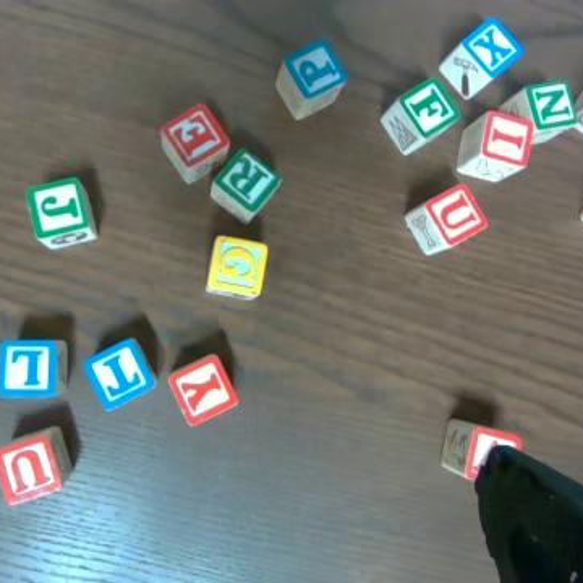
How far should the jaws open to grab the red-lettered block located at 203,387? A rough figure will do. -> 1 in
